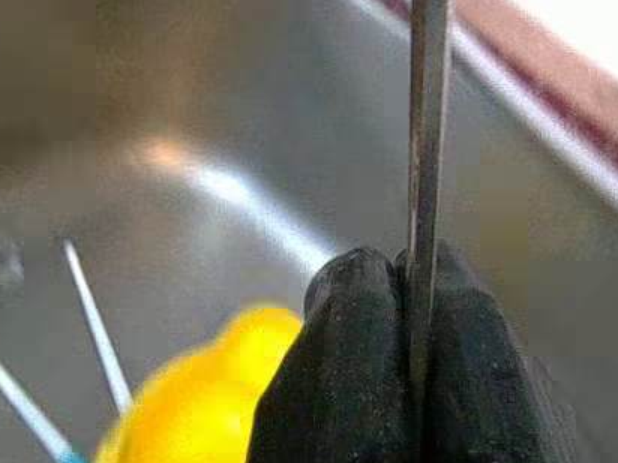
Input: the depth at pixel [95, 348]?
Output: 0.265 meters
Input: What depth would a depth sensor at the camera report for pixel [234, 213]?
Output: 0.323 meters
Input: If you measured straight from pixel [231, 285] to pixel [23, 189] with a ruler, what would you get?
Output: 0.108 meters
Input: Give me the depth of pixel [23, 189].
Output: 0.284 meters
Input: Given pixel [231, 285] and pixel [461, 364], return the one closer to the camera.
Output: pixel [461, 364]
Input: Estimate the distance between the camera and pixel [555, 402].
Output: 0.062 meters
Input: What distance separates pixel [12, 182] from the camera?
Output: 0.280 meters
Input: distance pixel [461, 364] and pixel [12, 182]
Output: 0.268 meters
